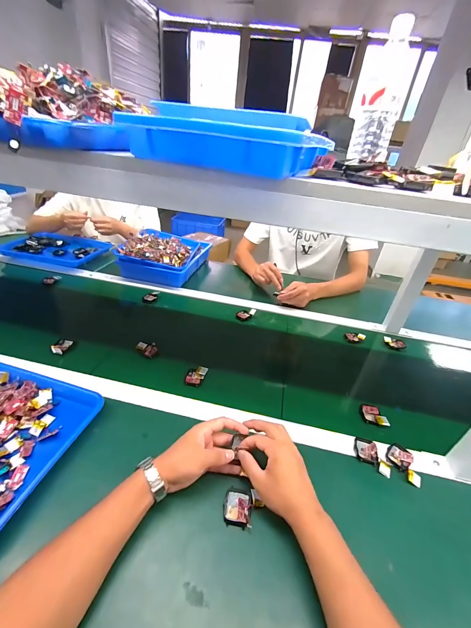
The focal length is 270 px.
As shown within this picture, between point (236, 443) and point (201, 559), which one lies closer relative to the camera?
point (201, 559)

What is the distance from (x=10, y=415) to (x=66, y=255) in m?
0.693

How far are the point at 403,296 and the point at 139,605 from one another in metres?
0.807

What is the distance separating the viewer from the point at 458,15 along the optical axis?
67.67 inches

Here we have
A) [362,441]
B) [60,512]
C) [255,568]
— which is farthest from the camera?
[362,441]

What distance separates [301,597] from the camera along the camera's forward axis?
1.054ft

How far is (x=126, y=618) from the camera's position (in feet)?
0.969

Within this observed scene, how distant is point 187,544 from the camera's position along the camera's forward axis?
355 mm

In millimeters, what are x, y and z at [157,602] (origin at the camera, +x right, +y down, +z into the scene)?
(-88, 325, 309)

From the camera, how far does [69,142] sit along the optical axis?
1.017 feet

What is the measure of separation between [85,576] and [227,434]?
0.223 m

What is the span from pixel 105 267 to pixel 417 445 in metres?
1.037

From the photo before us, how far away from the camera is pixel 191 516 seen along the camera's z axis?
38.1 cm

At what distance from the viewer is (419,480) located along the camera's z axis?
0.442 m

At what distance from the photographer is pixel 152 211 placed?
1.219 metres

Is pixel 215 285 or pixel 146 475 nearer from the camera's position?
pixel 146 475

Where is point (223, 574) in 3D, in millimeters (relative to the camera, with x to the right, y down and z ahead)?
(-15, 318, 335)

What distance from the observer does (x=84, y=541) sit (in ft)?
0.992

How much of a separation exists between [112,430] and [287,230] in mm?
891

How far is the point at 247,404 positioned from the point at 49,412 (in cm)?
37.0

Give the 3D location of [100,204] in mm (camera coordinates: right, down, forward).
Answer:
(-573, -465, 1167)

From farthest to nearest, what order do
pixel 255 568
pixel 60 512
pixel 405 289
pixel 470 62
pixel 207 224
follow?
pixel 207 224
pixel 470 62
pixel 405 289
pixel 60 512
pixel 255 568

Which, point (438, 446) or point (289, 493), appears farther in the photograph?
point (438, 446)
